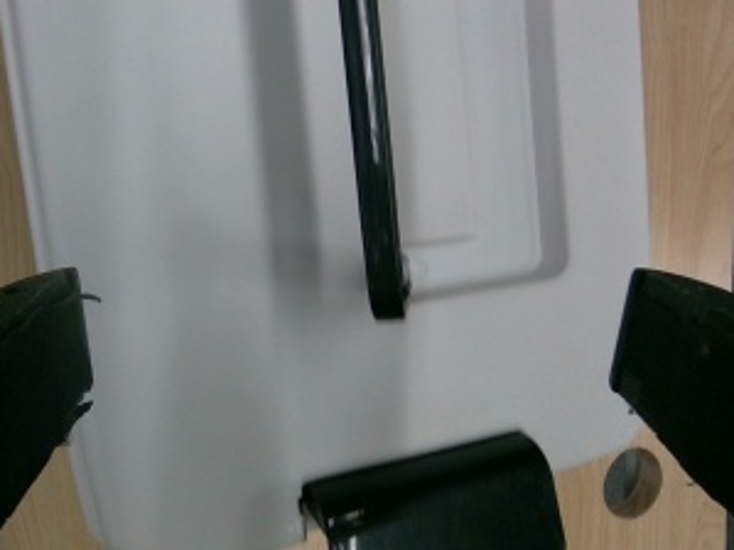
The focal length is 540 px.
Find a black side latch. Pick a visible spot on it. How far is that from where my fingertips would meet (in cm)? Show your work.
Where the fingertips would meet: at (348, 286), depth: about 11.2 cm
Black side latch: at (430, 497), depth: about 13.8 cm
Forward = object depth - fingertip depth = 13.8 - 11.2 = 2.6 cm
Right of the fingertips: about 2.4 cm
Down from the fingertips: about 5.7 cm
Straight-line distance = sqrt(forward^2 + right^2 + down^2) = sqrt(2.6^2 + 2.4^2 + 5.7^2) = 6.7 cm
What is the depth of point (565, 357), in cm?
16.1
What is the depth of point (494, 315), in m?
0.153
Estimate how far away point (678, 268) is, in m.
0.357
